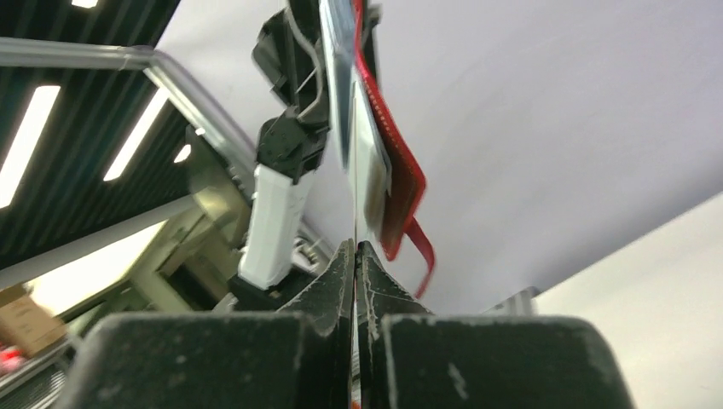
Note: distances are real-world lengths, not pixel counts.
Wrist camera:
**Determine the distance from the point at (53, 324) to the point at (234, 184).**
124.6 inches

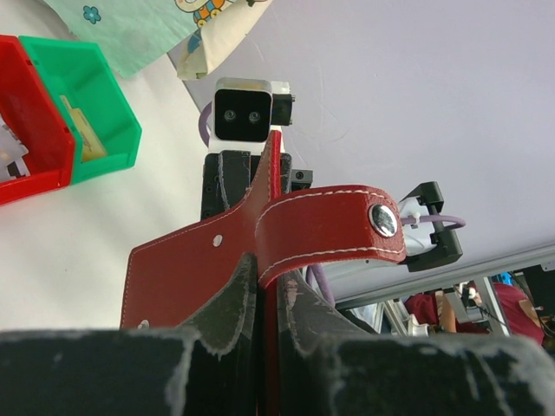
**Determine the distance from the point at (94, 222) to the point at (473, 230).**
29.8 inches

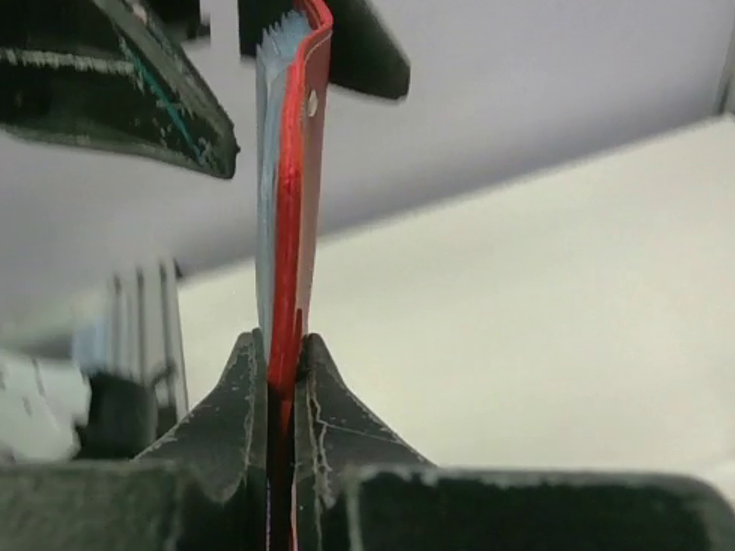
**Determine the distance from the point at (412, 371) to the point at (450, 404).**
2.0 inches

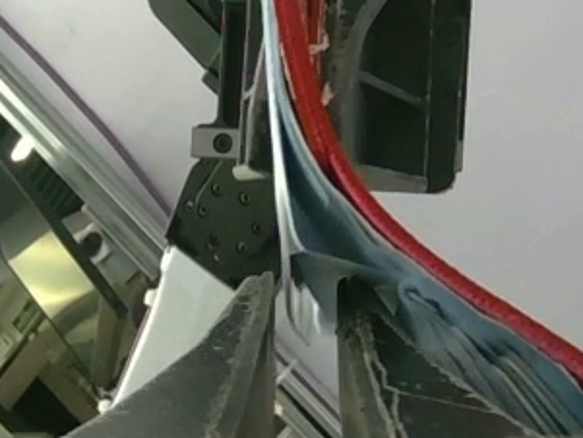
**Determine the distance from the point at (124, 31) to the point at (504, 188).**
14.7 inches

